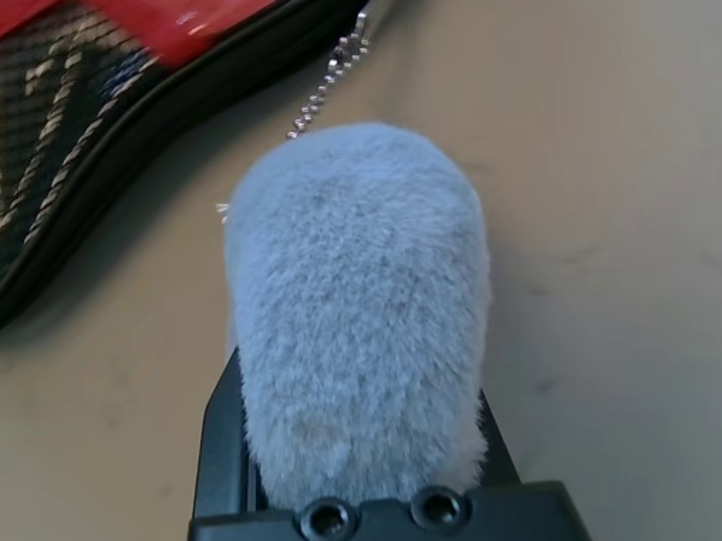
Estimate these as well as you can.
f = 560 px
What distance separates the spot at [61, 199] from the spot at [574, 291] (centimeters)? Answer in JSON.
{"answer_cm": 16.7}

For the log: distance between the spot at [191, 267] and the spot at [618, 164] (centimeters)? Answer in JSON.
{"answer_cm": 14.2}

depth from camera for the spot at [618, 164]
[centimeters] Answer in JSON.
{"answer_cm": 17.3}

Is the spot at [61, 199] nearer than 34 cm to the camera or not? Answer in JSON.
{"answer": true}

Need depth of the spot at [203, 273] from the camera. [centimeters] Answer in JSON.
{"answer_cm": 19.1}

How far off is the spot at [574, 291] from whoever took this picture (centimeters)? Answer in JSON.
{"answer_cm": 17.0}

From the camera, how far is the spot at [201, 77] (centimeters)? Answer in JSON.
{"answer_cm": 18.4}

